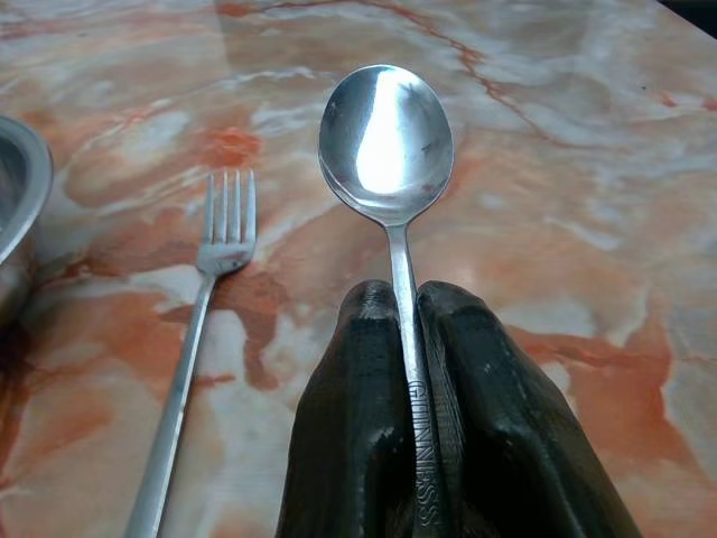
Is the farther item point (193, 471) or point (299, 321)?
point (299, 321)

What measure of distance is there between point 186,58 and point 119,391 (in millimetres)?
271

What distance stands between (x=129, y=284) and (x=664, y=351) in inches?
7.08

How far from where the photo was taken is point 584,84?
27.1 cm

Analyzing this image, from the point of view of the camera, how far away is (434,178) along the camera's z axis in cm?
13.3

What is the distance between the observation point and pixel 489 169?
0.209 meters

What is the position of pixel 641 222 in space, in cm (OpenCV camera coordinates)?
(11.2, -1.7, 18.0)

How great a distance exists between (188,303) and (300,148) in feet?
0.339

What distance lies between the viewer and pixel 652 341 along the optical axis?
0.459ft

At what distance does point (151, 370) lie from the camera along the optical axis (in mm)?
139

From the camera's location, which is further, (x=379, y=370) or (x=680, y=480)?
(x=680, y=480)

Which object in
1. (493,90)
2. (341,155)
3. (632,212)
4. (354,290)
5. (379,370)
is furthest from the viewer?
(493,90)

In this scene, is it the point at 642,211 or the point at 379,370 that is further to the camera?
the point at 642,211

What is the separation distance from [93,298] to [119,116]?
14.8 cm

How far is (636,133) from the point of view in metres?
0.228

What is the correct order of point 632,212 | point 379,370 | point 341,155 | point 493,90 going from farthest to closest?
point 493,90 > point 632,212 > point 341,155 > point 379,370

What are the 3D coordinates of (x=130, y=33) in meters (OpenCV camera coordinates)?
(-0.189, -0.191, 0.373)

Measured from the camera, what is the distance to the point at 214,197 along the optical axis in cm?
19.9

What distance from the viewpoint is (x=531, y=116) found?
245 millimetres

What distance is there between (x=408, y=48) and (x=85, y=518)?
0.318 m

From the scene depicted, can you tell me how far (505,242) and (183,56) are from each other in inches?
10.99

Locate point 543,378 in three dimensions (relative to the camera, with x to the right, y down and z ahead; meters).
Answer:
(0.027, 0.017, 0.067)

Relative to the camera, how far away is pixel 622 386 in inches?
5.11
